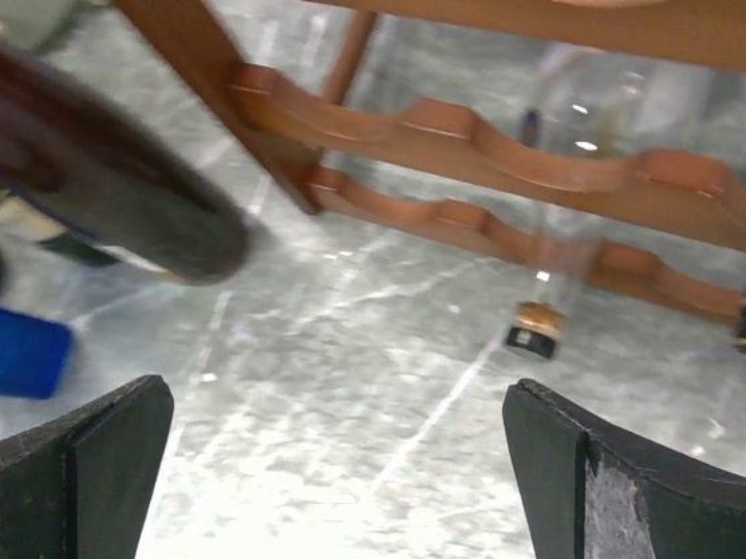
If a right-to-left scan line sweeps across the photo, does it pass the gripper before or after the likeliest wine bottle located at [42, 133]? before
Ignoring the half of the frame that the likeliest wine bottle located at [42, 133] is in, which half remains to look at, right or left? right
